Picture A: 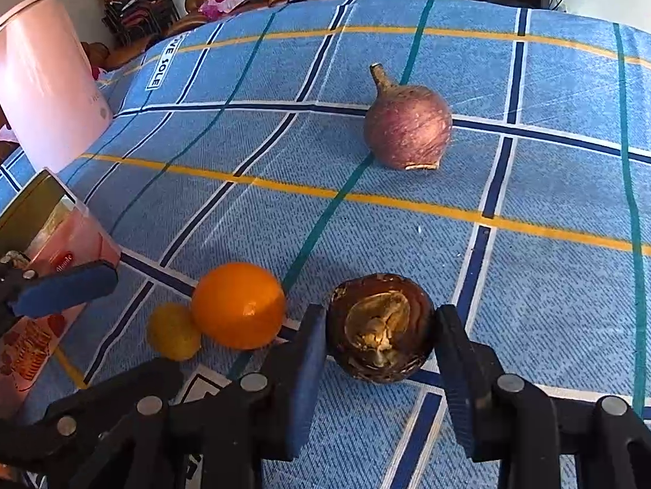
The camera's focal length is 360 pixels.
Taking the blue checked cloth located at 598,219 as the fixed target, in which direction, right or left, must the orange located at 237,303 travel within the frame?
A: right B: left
A
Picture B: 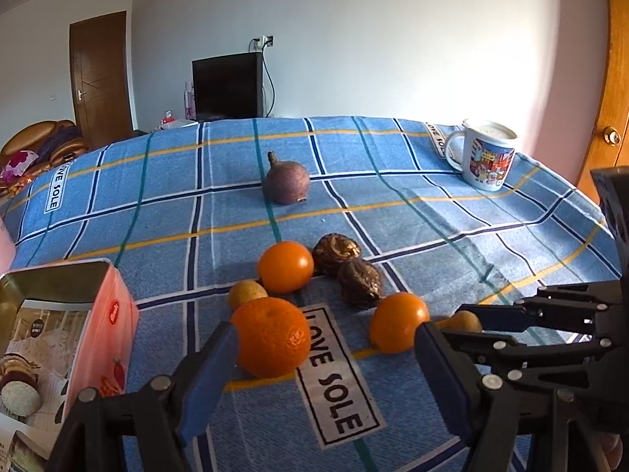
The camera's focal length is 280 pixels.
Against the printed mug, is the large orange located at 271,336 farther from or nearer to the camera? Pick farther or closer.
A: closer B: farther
A
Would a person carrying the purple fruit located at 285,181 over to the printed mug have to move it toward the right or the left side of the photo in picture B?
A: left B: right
B
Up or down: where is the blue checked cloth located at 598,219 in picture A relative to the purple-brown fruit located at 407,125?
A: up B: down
B
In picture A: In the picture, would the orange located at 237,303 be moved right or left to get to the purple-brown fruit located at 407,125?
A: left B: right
B
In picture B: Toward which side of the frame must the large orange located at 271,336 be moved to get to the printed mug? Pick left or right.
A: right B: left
A
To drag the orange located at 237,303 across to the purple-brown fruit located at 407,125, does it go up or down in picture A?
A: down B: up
B
